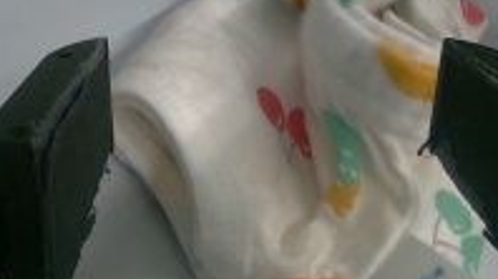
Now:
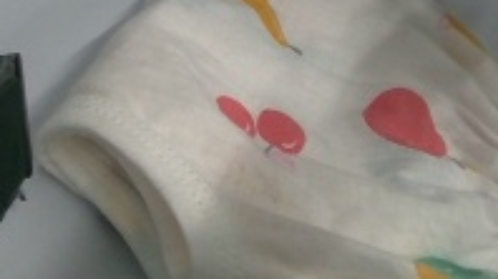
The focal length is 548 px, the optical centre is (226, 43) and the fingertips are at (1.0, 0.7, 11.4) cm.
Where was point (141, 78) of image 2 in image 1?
[191, 59]
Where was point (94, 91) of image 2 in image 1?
[147, 65]
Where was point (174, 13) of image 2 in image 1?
[225, 2]
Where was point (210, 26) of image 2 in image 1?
[256, 18]
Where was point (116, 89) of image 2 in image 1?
[168, 66]
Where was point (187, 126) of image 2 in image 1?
[225, 110]
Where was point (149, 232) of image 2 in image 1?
[183, 208]
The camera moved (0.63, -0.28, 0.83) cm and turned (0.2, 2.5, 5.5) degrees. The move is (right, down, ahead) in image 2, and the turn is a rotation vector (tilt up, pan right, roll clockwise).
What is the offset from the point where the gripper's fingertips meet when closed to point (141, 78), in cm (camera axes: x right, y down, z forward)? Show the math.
Match in image 1: (191, 59)
Lens distortion: small
With the camera's turn undone = (191, 59) rotated by (-0.2, -2.5, -5.5) degrees = (169, 65)
Shift in x = 169 − 141 = 28 px
Pixels from centre = 169 − 226 = -57 px
Depth = (focal length × move right − pixels from centre × move ahead) / shift = (548 × 0.63 − (-57) × 0.83) / 28 = (345.24 − (-47.31)) / 28 = 392.55 / 28 = 14.0 cm
Right of the camera = (x − centre x) × depth / focal length = (141 − 226) × 14.0 / 548 = -2.2 cm
Down from the camera = (y − centre y) × depth / focal length = (78 − 43) × 14.0 / 548 = 0.9 cm
From the fingertips = (right, down, depth) − fingertips = (-2.2, 0.9, 14.0) − (1.0, 0.7, 11.4) = (-3.2, 0.2, 2.6) cm
Between the fingers? no
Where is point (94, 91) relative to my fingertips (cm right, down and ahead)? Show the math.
Match in image 1: (147, 65)
Lens distortion: small
With the camera's turn undone = (147, 65) rotated by (-0.2, -2.5, -5.5) degrees = (125, 76)
Shift in x = 125 − 94 = 31 px
Pixels from centre = 125 − 226 = -101 px
Depth = (focal length × move right − pixels from centre × move ahead) / shift = (548 × 0.63 − (-101) × 0.83) / 31 = (345.24 − (-83.83)) / 31 = 429.07 / 31 = 13.8 cm
Right of the camera = (x − centre x) × depth / focal length = (94 − 226) × 13.8 / 548 = -3.3 cm
Down from the camera = (y − centre y) × depth / focal length = (91 − 43) × 13.8 / 548 = 1.2 cm
From the fingertips = (right, down, depth) − fingertips = (-3.3, 1.2, 13.8) − (1.0, 0.7, 11.4) = (-4.3, 0.5, 2.4) cm
Between the fingers? no
